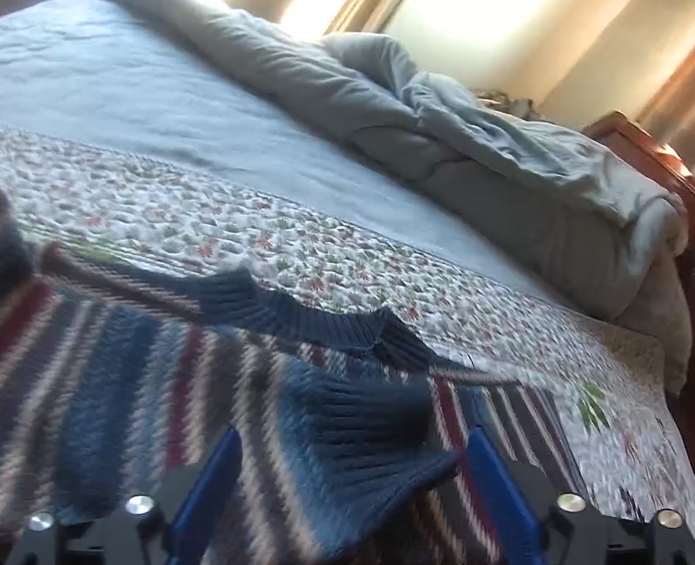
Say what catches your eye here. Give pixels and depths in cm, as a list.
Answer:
- quilt (244, 232): 33.9 cm
- sweater (69, 402): 13.6 cm
- crumpled grey duvet (415, 116): 63.8 cm

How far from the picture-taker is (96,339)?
172mm

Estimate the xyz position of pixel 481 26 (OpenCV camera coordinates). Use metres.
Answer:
(0.625, -1.264, 1.419)

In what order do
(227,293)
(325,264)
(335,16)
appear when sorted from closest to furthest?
(227,293) < (325,264) < (335,16)

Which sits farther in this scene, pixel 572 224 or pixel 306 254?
pixel 572 224

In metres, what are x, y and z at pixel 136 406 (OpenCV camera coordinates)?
(-0.103, 0.057, 0.154)

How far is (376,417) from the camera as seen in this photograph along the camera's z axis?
21.9cm

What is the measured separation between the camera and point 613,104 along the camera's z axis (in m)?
1.298

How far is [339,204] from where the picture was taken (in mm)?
478

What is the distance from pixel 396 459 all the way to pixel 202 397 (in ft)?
0.381

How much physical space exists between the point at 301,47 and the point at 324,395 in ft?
2.883

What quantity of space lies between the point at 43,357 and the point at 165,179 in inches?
10.01

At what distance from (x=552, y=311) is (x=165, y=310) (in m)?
0.562

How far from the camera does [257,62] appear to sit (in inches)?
25.71

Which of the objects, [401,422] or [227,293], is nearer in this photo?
[401,422]

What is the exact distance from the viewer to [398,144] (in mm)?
636

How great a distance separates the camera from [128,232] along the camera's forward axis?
27.0 cm

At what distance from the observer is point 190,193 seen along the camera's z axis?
1.148ft
